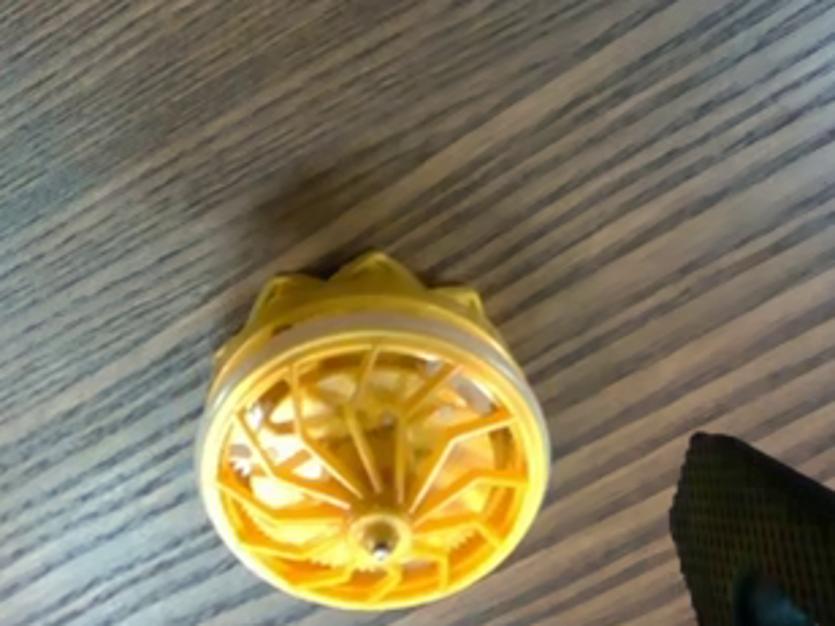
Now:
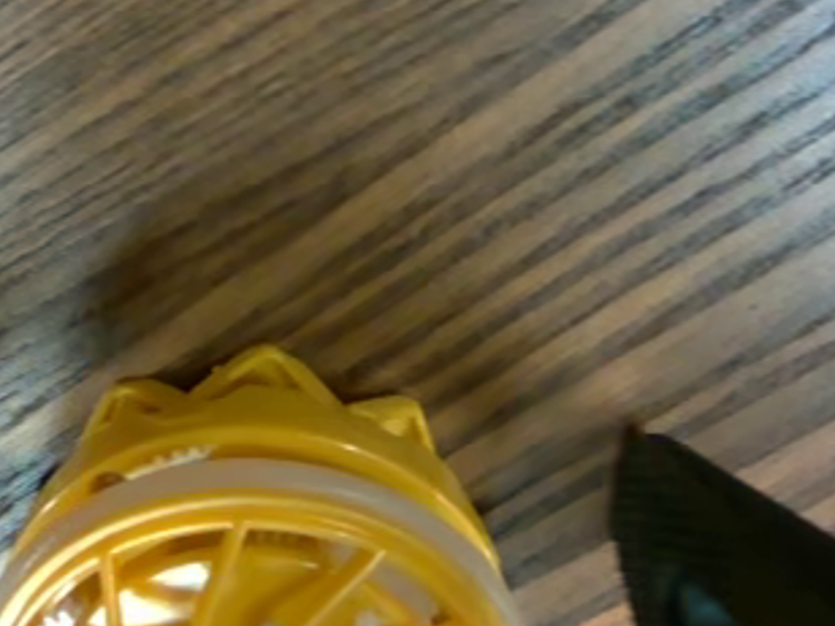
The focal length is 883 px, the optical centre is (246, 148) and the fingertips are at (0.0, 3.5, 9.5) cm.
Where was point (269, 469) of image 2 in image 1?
[386, 318]
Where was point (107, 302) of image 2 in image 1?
[271, 221]
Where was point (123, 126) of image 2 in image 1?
[288, 105]
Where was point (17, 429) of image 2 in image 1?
[203, 307]
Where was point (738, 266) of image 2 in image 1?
[693, 202]
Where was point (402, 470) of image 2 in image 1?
[469, 322]
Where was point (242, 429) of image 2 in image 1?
[368, 297]
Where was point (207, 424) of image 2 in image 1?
[341, 294]
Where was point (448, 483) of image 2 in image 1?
[497, 336]
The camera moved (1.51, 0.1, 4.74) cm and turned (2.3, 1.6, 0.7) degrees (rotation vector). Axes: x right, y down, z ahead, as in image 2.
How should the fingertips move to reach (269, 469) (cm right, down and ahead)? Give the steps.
In image 1: (386, 318)
Lens distortion: small
With the camera's turn undone = (386, 318) rotated by (-2.3, -1.6, -0.7) degrees = (364, 353)
Parallax in y = 353 - 469 = -116 px
Pixels from centre = 353 - 148 = 205 px
Depth = (focal length * move down - pixels from centre * move ahead) / parallax = (883 * 0.1 - 205 * 4.74) / (-116) = (88.3 - 971.7) / (-116) = -883.4 / (-116) = 7.6 cm
Right of the camera = (x - centre x) * depth / focal length = (269 - 246) * 7.6 / 883 = 0.2 cm
Down from the camera = (y - centre y) * depth / focal length = (469 - 148) * 7.6 / 883 = 2.8 cm
Offset = (right, down, depth) - fingertips = (0.2, 2.8, 7.6) - (0.0, 3.5, 9.5) = (0.2, -0.7, -1.9) cm
Between the fingers? maybe
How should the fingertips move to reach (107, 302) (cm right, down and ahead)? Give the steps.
In image 1: (271, 221)
Lens distortion: small
With the camera's turn undone = (271, 221) rotated by (-2.3, -1.6, -0.7) degrees = (247, 257)
Parallax in x = 247 - 107 = 140 px
Pixels from centre = 247 - 246 = 1 px
Depth = (focal length * move right - pixels from centre * move ahead) / parallax = (883 * 1.51 - 1 * 4.74) / 140 = (1333.33 - 4.74) / 140 = 1328.59 / 140 = 9.5 cm
Right of the camera = (x - centre x) * depth / focal length = (107 - 246) * 9.5 / 883 = -1.5 cm
Down from the camera = (y - centre y) * depth / focal length = (302 - 148) * 9.5 / 883 = 1.7 cm
Offset = (right, down, depth) - fingertips = (-1.5, 1.7, 9.5) - (0.0, 3.5, 9.5) = (-1.5, -1.8, 0.0) cm
Between the fingers? maybe
